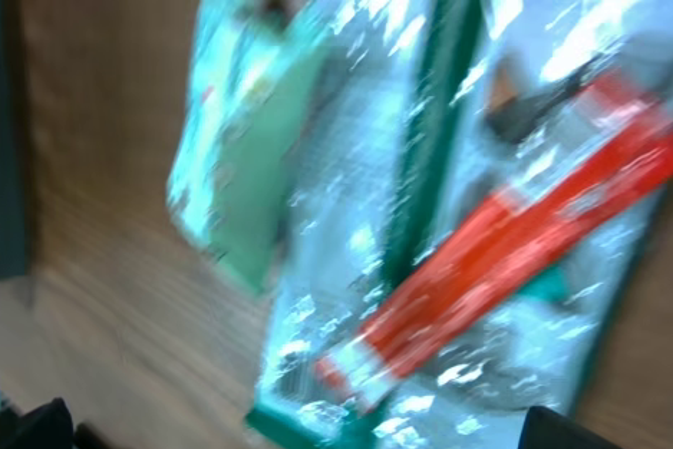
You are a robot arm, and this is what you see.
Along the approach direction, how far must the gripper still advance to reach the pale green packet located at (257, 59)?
Roughly 103 mm.
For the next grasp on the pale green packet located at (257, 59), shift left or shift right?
Left.
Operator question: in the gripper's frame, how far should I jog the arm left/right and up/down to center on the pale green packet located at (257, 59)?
Left by 14 mm, then up by 67 mm.
